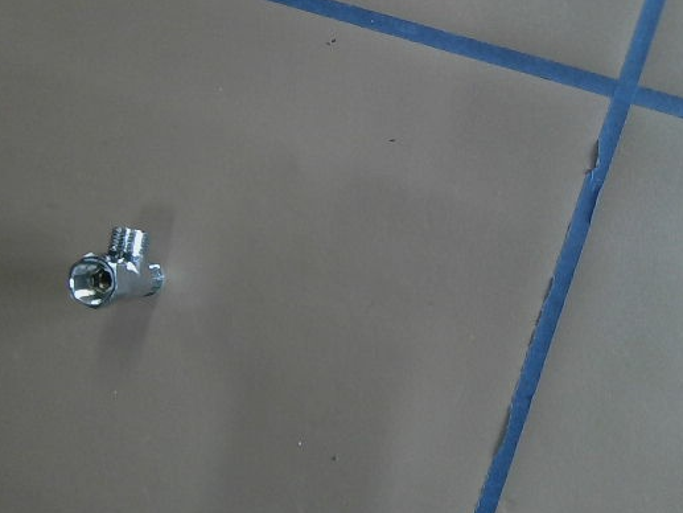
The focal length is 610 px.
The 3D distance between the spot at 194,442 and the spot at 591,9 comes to 32.2cm.
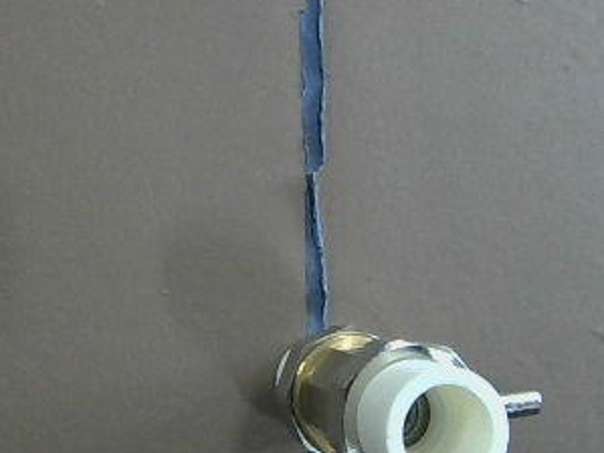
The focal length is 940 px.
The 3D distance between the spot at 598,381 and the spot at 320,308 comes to 10.8cm.
